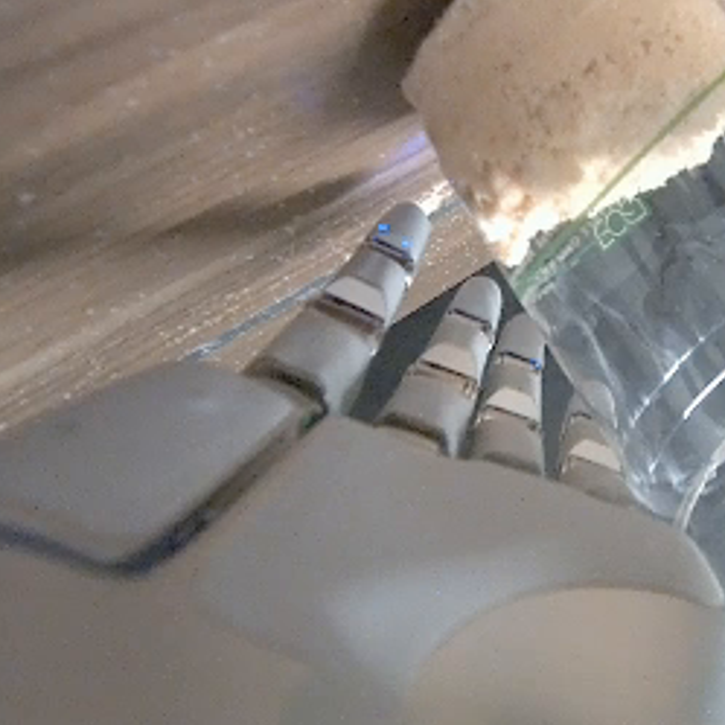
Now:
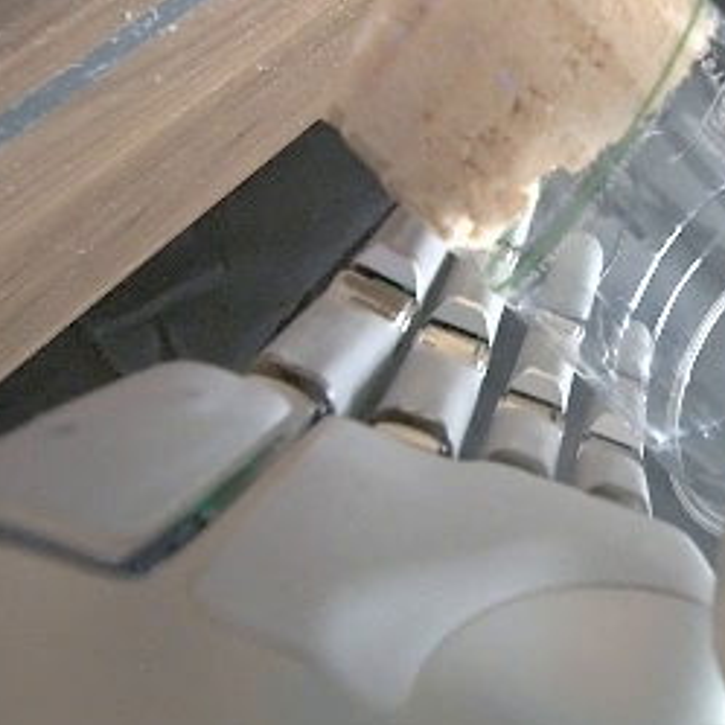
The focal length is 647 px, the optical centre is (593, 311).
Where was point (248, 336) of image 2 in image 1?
hidden
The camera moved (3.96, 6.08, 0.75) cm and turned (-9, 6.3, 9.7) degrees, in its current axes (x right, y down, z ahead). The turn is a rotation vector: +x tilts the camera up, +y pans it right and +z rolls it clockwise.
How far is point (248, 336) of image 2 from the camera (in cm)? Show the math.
Same point in image 1: hidden, so can't triangulate
Depth by eye ≈ 50.5 cm
